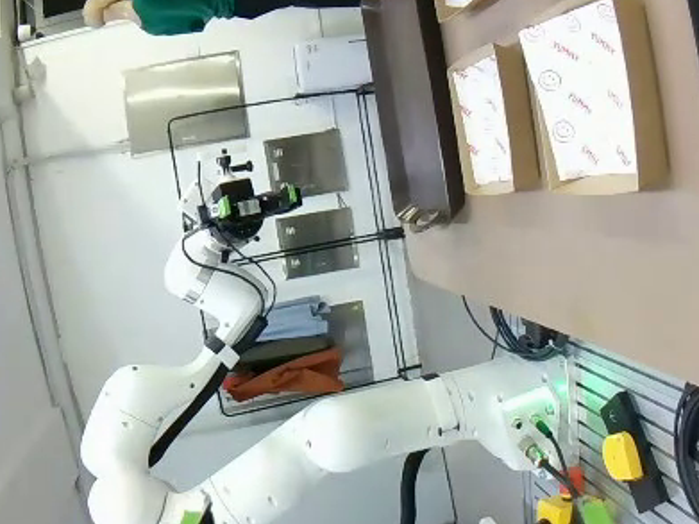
The spot at pixel (x=308, y=206) sits 14.4 feet from the camera.
Between the spot at pixel (x=344, y=249) and the spot at pixel (x=621, y=201), the lens is nearest to the spot at pixel (x=621, y=201).
The vector from the spot at pixel (x=308, y=206) to the spot at pixel (x=564, y=256) has a length of 12.6 feet.
In this image, the depth of the spot at pixel (x=363, y=158) is roughly 14.5 feet.
